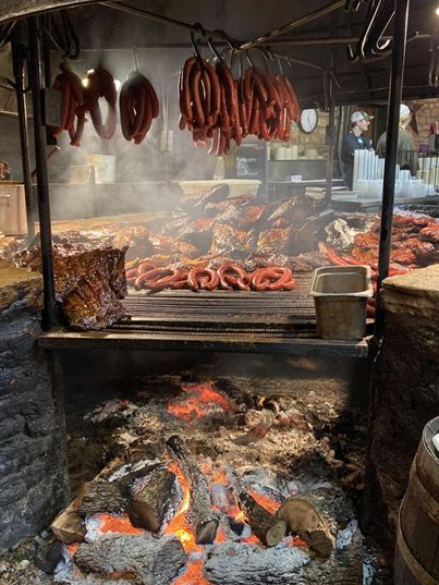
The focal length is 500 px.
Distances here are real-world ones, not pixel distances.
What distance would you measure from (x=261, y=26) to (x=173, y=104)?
4.00m

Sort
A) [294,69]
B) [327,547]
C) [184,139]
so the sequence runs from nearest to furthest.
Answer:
1. [327,547]
2. [294,69]
3. [184,139]

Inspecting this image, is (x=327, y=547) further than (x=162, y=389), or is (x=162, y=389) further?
(x=162, y=389)

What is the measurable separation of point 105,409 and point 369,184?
722 centimetres

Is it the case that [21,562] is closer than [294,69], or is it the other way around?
[21,562]

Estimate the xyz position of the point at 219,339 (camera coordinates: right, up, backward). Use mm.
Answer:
(0, -294, -3186)

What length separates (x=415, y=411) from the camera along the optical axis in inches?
114

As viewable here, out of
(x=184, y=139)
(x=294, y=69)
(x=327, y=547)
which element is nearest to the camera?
(x=327, y=547)

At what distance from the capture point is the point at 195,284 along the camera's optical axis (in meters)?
4.34

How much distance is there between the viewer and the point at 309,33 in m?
6.47

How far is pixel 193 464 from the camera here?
147 inches

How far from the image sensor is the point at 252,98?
5.21 m

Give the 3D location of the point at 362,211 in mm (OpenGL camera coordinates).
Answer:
(2482, 1403, -8726)

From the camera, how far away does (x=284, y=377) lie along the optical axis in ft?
17.4

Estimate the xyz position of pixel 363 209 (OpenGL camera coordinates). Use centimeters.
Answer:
(251, 145, -877)

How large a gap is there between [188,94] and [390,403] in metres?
3.28

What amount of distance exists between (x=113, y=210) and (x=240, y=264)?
3.53 metres

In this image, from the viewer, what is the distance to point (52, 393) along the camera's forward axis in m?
3.44

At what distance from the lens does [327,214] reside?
6240 mm

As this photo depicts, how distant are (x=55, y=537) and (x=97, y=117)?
142 inches

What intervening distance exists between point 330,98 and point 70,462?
5.83 metres

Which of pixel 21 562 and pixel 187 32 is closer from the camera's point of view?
pixel 21 562

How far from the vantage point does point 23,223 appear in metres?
5.28
